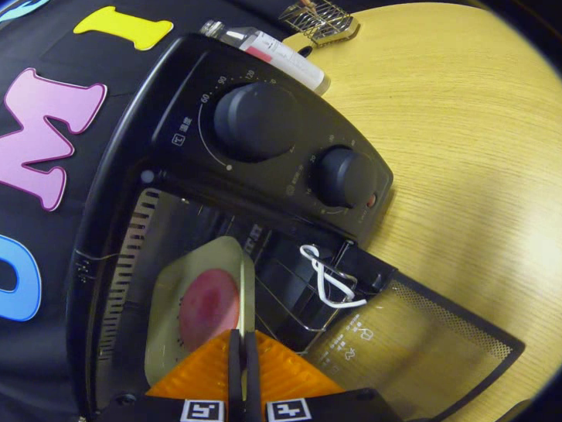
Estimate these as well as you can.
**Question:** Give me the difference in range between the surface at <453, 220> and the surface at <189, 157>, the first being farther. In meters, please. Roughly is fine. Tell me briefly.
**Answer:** The surface at <453, 220> sits 0.07 m further back.

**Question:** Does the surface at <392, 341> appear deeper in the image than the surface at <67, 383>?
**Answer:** Nope.

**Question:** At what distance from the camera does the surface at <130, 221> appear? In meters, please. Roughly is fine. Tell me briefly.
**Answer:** About 0.09 m.

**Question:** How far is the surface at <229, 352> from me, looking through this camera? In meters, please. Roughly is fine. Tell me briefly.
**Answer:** It's about 0.10 m away.

